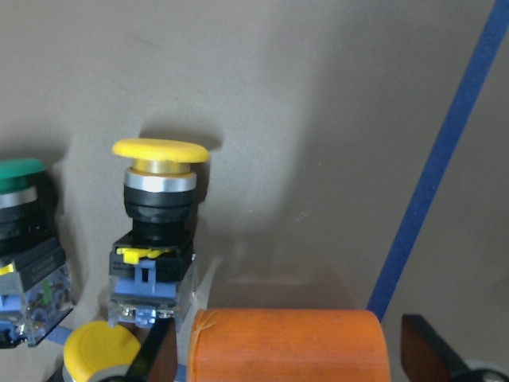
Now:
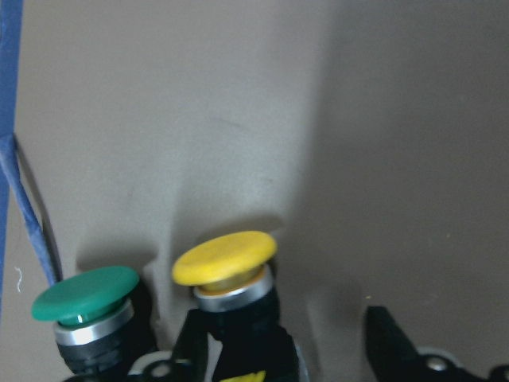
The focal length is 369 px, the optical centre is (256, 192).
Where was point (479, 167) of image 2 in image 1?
[348, 107]
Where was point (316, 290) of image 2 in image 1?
[206, 200]
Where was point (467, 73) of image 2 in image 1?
[346, 26]
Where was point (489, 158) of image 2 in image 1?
[357, 101]
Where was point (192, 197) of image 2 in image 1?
[103, 104]
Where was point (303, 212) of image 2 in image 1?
[201, 129]
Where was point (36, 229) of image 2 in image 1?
out of view
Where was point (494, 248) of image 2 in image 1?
[354, 178]
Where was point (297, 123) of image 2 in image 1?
[203, 49]
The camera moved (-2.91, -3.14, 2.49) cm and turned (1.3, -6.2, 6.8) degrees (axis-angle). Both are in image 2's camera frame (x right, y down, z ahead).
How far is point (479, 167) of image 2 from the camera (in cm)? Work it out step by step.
In image 1: (348, 107)
Lens distortion: small
Corrected for the turn = (348, 107) rotated by (-1.3, 6.2, -6.8) degrees = (380, 100)
Shift in x = 380 − 479 = -99 px
Pixels from centre = 380 − 256 = 124 px
Depth = (focal length × move right − pixels from centre × move ahead) ÷ shift = (369 × (-2.91) − 124 × 2.49) ÷ (-99) = (-1073.79 − 308.76) ÷ (-99) = -1382.55 ÷ (-99) = 14.0 cm
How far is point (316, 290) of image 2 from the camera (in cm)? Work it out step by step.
In image 1: (206, 200)
Lens distortion: small
Corrected for the turn = (206, 200) rotated by (-1.3, 6.2, -6.8) degrees = (248, 212)
Shift in y = 212 − 290 = -78 px
Pixels from centre = 212 − 192 = 20 px
Depth = (focal length × move down − pixels from centre × move ahead) ÷ shift = (369 × (-3.14) − 20 × 2.49) ÷ (-78) = (-1158.66 − 49.8) ÷ (-78) = -1208.46 ÷ (-78) = 15.5 cm
